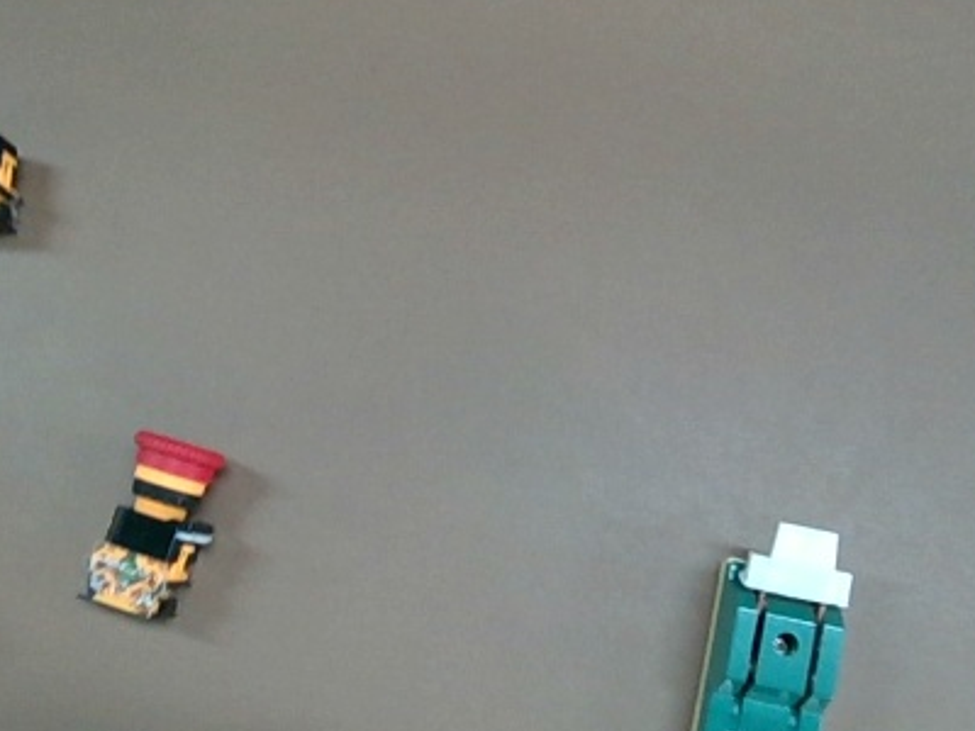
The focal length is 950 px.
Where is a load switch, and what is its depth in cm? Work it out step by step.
Position in the image: (771, 705)
Edge pixels: (698, 690), (825, 713)
Span in the image = √((825 − 698)² + (713 − 690)²) = 129 px
True span ≈ 4.8 cm
Distance from the camera = focal length × true span / span in the image = 950 × 4.8 / 129 = 35.3 cm
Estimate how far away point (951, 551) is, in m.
0.39
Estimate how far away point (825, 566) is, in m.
0.35
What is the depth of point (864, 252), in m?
0.42
